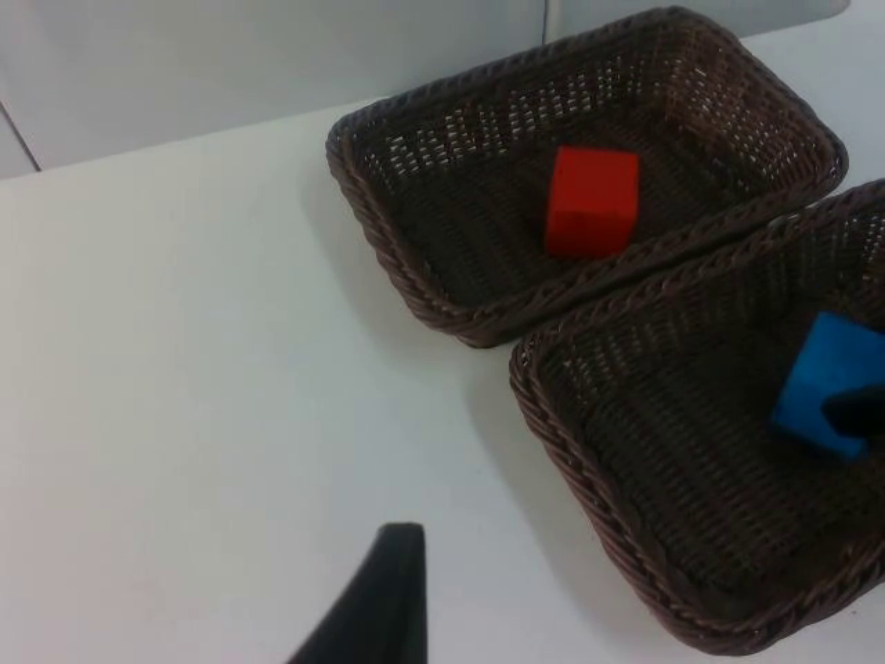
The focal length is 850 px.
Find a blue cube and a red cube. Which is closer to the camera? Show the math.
Blue cube: at (816, 401), depth ≈ 44.6 cm
Red cube: at (591, 202), depth ≈ 50.9 cm
Compare the depths: 44.6 < 50.9
Closer: blue cube
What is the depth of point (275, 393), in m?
0.521
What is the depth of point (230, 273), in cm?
57.5
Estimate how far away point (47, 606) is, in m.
0.452
